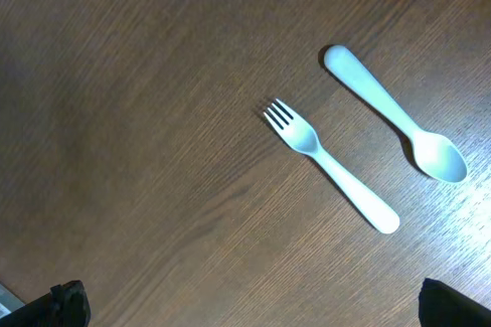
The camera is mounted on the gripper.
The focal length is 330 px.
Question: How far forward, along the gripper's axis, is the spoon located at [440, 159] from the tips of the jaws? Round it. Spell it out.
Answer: twenty centimetres

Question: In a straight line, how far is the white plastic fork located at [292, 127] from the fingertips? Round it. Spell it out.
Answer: twenty-two centimetres

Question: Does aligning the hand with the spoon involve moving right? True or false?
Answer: true

